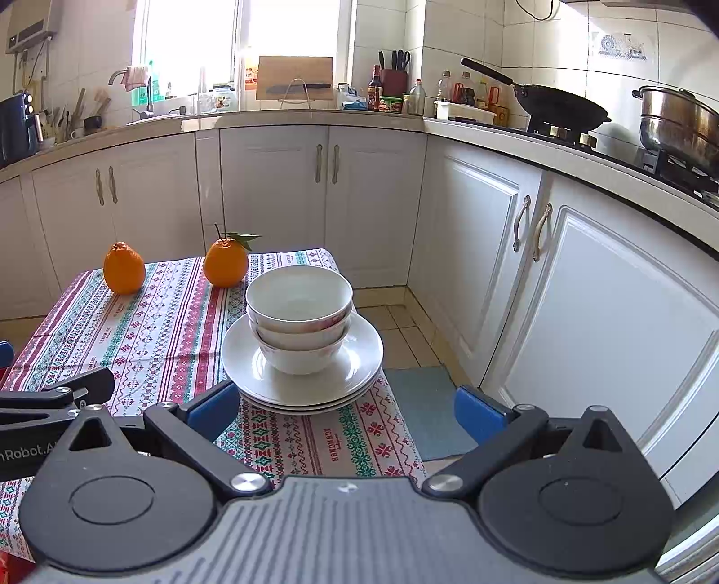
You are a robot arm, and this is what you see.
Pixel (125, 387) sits 33.3 centimeters from the camera.
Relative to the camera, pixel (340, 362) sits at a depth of 36.4 centimeters.
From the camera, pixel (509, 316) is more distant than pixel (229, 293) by 27.4 centimeters.
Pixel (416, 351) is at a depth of 123.9 centimeters.
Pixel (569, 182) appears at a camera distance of 54.4 centimeters.
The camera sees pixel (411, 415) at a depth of 98.1 centimeters.
